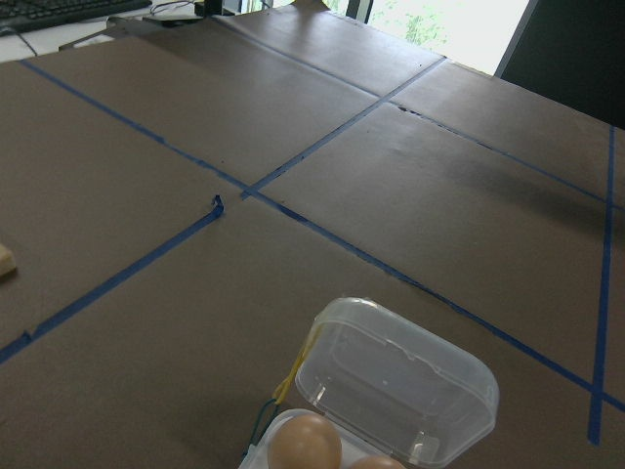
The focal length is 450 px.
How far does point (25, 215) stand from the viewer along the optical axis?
41.0 centimetres

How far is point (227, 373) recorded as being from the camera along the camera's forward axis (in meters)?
0.34

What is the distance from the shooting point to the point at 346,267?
18.11 inches

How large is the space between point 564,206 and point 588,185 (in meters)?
0.12

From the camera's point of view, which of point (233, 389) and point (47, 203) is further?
point (47, 203)

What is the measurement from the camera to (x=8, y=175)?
0.44 meters

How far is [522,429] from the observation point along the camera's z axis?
1.202 feet

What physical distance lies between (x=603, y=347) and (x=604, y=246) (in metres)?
0.21

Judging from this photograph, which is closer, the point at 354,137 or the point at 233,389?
the point at 233,389

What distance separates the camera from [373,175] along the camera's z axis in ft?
2.00

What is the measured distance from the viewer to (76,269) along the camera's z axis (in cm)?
37.9

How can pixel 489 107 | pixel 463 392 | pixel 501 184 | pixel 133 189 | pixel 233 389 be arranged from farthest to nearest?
pixel 489 107 > pixel 501 184 > pixel 133 189 > pixel 233 389 > pixel 463 392

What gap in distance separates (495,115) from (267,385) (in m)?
0.75

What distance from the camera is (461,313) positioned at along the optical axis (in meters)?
0.45

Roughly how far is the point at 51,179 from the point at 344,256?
0.30 metres

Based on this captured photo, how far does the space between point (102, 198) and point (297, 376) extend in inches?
11.36

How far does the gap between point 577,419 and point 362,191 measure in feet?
1.07

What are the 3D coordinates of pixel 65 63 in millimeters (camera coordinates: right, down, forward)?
(-349, -246, 640)

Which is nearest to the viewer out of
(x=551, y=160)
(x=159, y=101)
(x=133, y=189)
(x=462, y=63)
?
(x=133, y=189)

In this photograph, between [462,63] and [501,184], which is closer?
[501,184]

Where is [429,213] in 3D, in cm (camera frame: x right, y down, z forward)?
(14.6, -3.0, 57.1)

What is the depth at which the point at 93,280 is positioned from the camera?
0.37 m

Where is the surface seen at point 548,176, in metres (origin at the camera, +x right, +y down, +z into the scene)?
(0.381, -0.098, 0.734)
